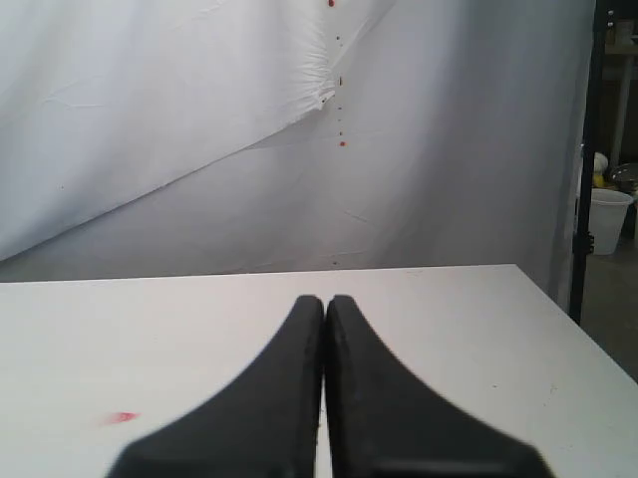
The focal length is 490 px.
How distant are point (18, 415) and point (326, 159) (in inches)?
25.69

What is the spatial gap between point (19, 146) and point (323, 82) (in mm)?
563

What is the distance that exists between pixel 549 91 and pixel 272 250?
612mm

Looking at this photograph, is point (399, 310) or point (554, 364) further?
point (399, 310)

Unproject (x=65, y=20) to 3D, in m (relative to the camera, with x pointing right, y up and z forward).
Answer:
(-0.427, 0.335, 0.837)

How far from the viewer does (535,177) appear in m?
0.982

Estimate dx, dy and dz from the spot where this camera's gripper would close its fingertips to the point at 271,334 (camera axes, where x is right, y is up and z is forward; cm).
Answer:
(-5.5, -9.7, 43.7)

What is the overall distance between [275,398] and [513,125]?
97.8cm

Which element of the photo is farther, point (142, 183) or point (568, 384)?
point (142, 183)

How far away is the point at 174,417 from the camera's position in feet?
1.415

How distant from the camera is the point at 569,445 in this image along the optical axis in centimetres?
39.5

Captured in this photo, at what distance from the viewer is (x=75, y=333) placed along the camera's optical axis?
56.4 cm

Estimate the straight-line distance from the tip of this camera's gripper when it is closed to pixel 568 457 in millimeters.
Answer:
359

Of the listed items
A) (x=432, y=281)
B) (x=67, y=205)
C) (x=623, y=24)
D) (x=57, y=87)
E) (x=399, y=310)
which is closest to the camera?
(x=399, y=310)

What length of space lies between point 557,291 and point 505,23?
560mm

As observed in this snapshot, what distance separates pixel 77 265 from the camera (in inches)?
38.67

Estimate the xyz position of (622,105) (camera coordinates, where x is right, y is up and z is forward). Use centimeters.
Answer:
(205.2, 77.0, 334.7)

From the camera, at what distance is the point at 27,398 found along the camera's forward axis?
45.7 cm

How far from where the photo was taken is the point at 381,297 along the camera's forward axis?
63.5 cm

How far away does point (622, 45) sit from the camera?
3.201m

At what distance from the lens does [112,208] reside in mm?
947

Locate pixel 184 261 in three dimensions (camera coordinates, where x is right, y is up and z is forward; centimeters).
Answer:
(-27.0, -8.6, 99.3)

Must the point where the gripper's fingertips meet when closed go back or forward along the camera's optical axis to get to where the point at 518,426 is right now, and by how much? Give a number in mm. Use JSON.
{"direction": "forward", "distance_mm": 295}

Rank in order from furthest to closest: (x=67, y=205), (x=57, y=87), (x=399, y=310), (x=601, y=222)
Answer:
(x=601, y=222)
(x=67, y=205)
(x=57, y=87)
(x=399, y=310)

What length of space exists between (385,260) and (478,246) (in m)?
0.195

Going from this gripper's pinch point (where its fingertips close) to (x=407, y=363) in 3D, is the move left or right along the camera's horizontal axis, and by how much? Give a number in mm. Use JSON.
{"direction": "right", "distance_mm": 89}

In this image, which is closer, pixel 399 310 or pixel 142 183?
pixel 399 310
